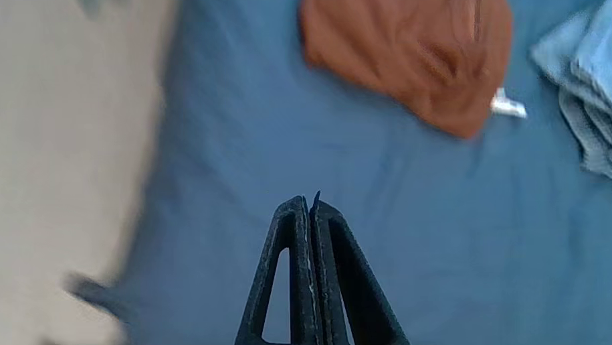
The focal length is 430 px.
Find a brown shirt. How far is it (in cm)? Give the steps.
Pixel: (409, 46)
Edge pixels: (304, 58), (508, 58)
Size in pixels = 508 - 304 = 204 px
True size ~ 24.8 cm
Distance from the camera = focal length * true size / size in pixels = 430 * 24.8 / 204 = 52.3 cm
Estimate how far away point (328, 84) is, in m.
0.508
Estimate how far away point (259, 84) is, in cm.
48.7
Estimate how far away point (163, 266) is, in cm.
45.2
